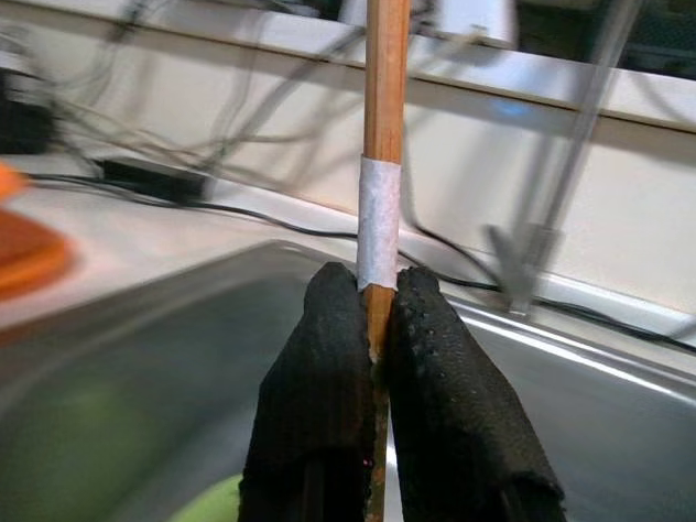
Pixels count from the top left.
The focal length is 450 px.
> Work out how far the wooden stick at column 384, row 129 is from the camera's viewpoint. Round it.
It's 9 centimeters away.
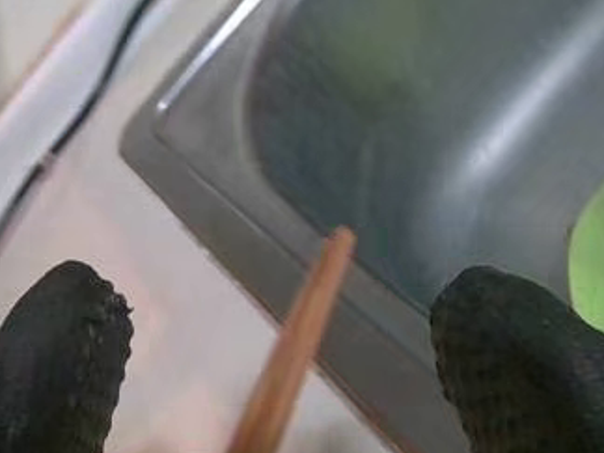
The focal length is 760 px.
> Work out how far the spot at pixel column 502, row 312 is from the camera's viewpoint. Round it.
It's 9 centimeters away.
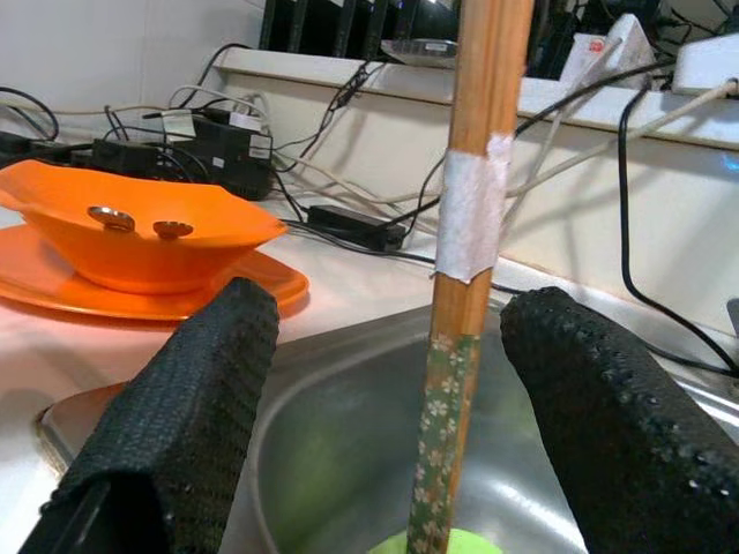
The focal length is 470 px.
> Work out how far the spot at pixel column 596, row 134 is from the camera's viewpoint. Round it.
It's 47 centimeters away.
